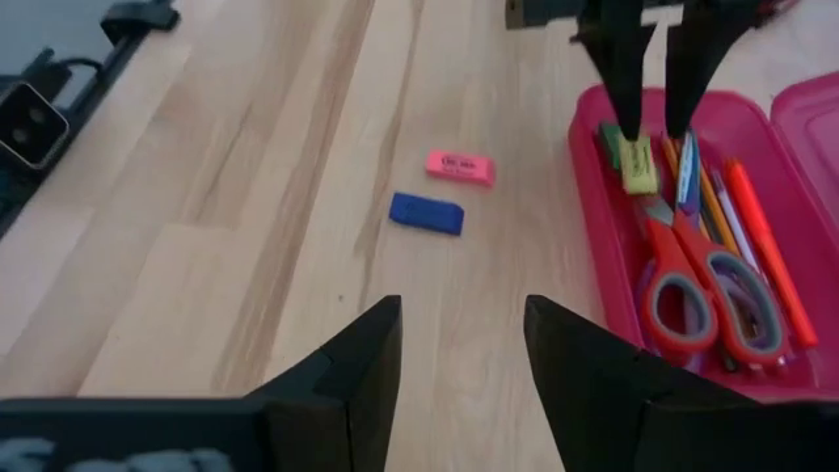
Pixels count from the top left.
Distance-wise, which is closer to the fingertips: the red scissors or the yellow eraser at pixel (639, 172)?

red scissors

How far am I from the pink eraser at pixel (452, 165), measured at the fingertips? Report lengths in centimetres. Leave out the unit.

21.1

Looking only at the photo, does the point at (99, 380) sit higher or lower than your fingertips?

lower

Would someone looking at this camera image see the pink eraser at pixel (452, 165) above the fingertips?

yes

